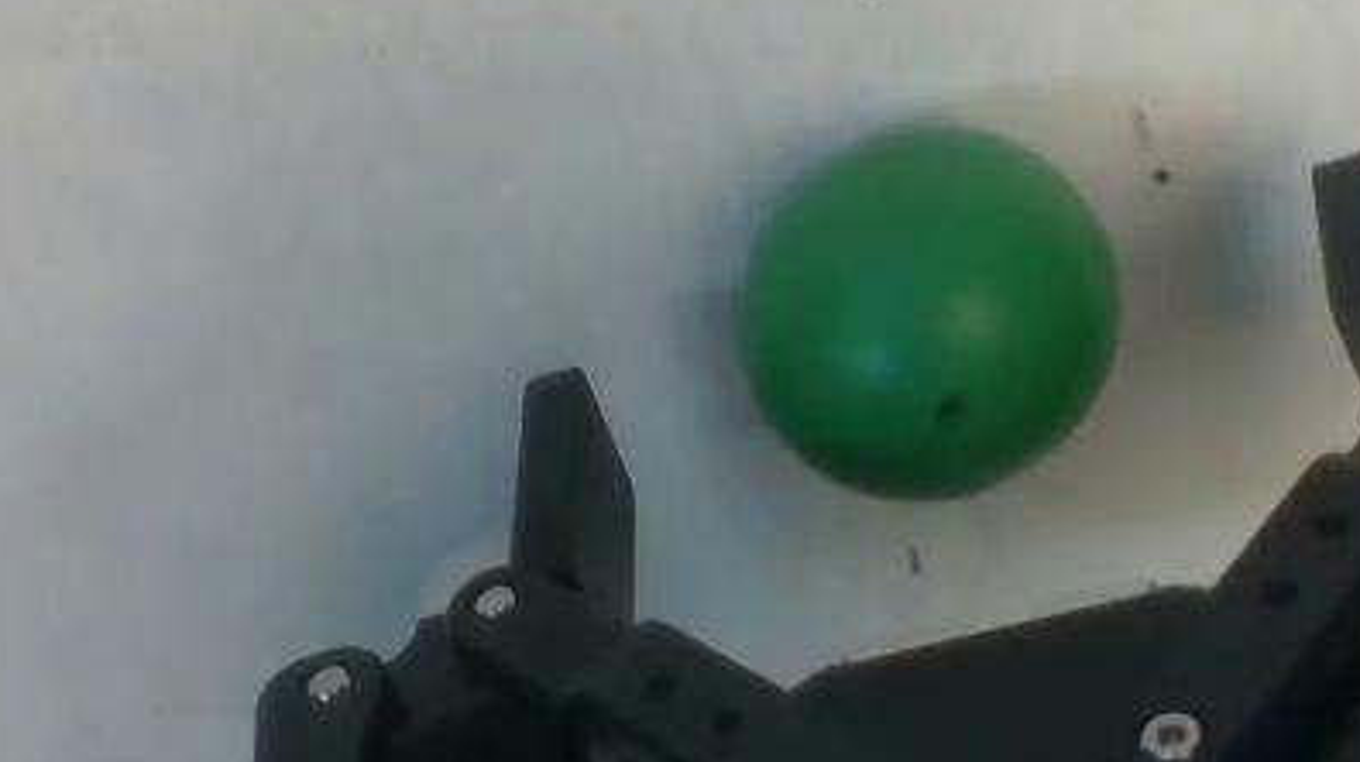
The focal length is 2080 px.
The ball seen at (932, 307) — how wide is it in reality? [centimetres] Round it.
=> It measures about 4 centimetres.
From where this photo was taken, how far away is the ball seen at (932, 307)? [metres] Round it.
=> 0.22 metres or so.
